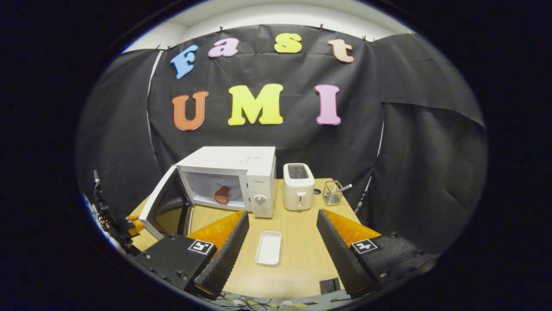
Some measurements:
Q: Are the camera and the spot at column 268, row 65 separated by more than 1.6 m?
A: no
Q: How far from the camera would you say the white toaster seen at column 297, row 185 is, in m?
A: 0.519
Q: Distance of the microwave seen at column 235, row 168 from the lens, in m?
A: 0.459
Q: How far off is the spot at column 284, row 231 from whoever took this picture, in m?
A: 0.454
